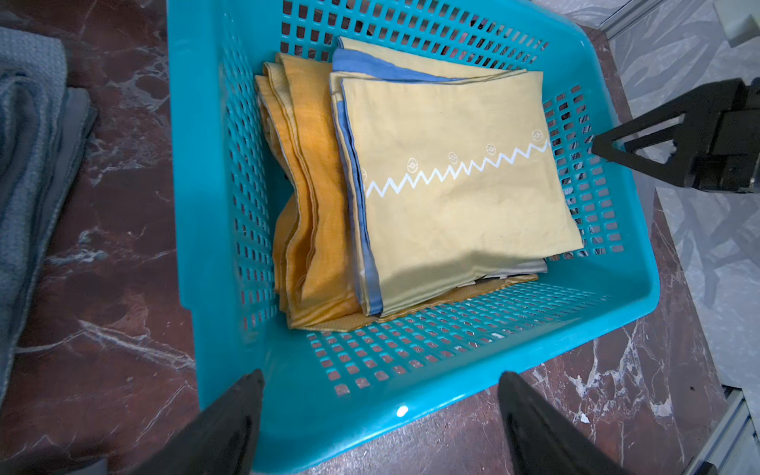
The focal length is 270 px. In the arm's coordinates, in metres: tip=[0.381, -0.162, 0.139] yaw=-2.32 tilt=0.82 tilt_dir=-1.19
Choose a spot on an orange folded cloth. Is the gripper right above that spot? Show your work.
Orange folded cloth: at (304, 206)
Going straight down, the gripper lands at: (329, 356)
Offset right in the picture ≈ -0.017 m
Offset up in the picture ≈ 0.090 m
Picture right, in the arm's axes = (cos(yaw), sin(yaw)) = (cos(-2.32), sin(-2.32)) = (-0.681, -0.732)
Picture up, in the arm's axes = (-sin(yaw), cos(yaw)) = (0.732, -0.681)
Move = offset right · picture right + offset up · picture up = -0.017 · (-0.681, -0.732) + 0.090 · (0.732, -0.681) = (0.077, -0.049) m
Goal = tip + move = (0.381, -0.162) + (0.077, -0.049) = (0.458, -0.211) m
Distance to move = √(0.077² + (-0.049)²) = 0.091 m
Lined up (within 0.02 m)? 0.091 ≥ 0.02, so no
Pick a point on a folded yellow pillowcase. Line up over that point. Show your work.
Folded yellow pillowcase: at (460, 197)
Going straight down, the gripper lands at: (329, 356)
Offset right in the picture ≈ 0.116 m
Offset up in the picture ≈ 0.116 m
Picture right, in the arm's axes = (cos(yaw), sin(yaw)) = (cos(-2.32), sin(-2.32)) = (-0.681, -0.732)
Picture up, in the arm's axes = (-sin(yaw), cos(yaw)) = (0.732, -0.681)
Move = offset right · picture right + offset up · picture up = 0.116 · (-0.681, -0.732) + 0.116 · (0.732, -0.681) = (0.006, -0.164) m
Goal = tip + move = (0.381, -0.162) + (0.006, -0.164) = (0.387, -0.326) m
Distance to move = √(0.006² + (-0.164)²) = 0.164 m
Lined up to begin with (within 0.02 m)? 0.164 ≥ 0.02, so no
